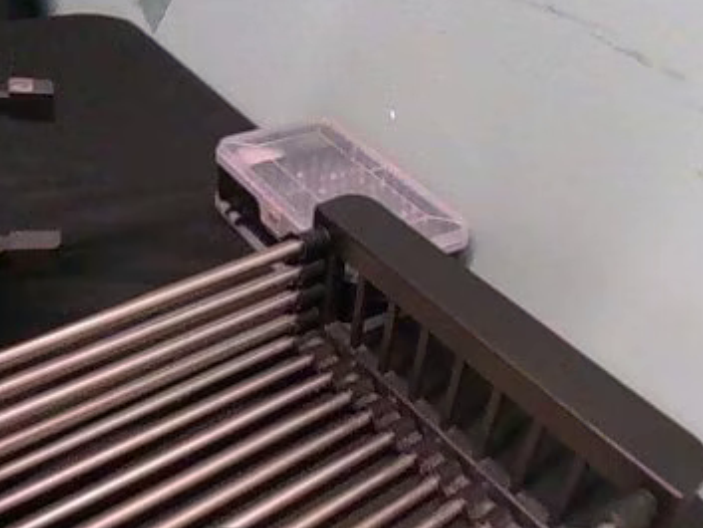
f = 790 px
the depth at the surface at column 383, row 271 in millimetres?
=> 368 mm
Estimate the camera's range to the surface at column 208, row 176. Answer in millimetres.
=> 585 mm
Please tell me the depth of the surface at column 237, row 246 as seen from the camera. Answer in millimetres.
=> 518 mm
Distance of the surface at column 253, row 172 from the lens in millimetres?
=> 498 mm
